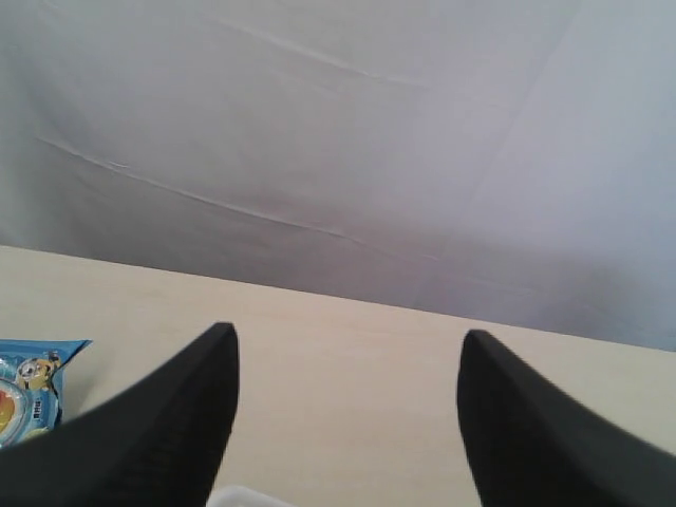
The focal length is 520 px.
The camera is separated from the blue crisp packet at (26,401) by 36.4 cm.
Looking through the camera, pixel (219,275) is about 97.5 cm away.
The 3D distance between the blue crisp packet at (26,401) and pixel (101,453) comes to 36.3 cm.
